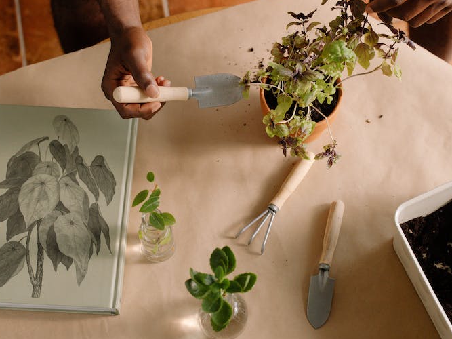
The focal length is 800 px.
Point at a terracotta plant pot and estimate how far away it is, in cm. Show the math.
Pixel: (319, 124)
Endpoints: (261, 110), (335, 114)
Span in the image = sqrt((335 - 261)**2 + (114 - 110)**2) = 74 px
True span ~ 10.8 cm
Distance from the camera = focal length * true span / span in the image = 800 * 10.8 / 74 = 116.8 cm
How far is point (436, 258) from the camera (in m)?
1.098
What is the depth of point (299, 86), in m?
1.030
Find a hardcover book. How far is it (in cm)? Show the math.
Pixel: (49, 210)
Endpoints: (29, 308), (72, 108)
Span in the image = sqrt((72 - 29)**2 + (308 - 108)**2) = 205 px
True span ~ 29.8 cm
Distance from the camera = focal length * true span / span in the image = 800 * 29.8 / 205 = 116.3 cm
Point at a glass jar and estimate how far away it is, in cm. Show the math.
Pixel: (156, 241)
Endpoints: (141, 214), (165, 260)
Span in the image = sqrt((165 - 141)**2 + (260 - 214)**2) = 52 px
True span ~ 7.3 cm
Distance from the camera = focal length * true span / span in the image = 800 * 7.3 / 52 = 112.3 cm
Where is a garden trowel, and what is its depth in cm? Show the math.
Pixel: (200, 91)
Endpoints: (112, 95), (242, 89)
Span in the image = sqrt((242 - 112)**2 + (95 - 89)**2) = 130 px
True span ~ 19.4 cm
Distance from the camera = focal length * true span / span in the image = 800 * 19.4 / 130 = 119.4 cm
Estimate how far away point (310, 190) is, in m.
1.199
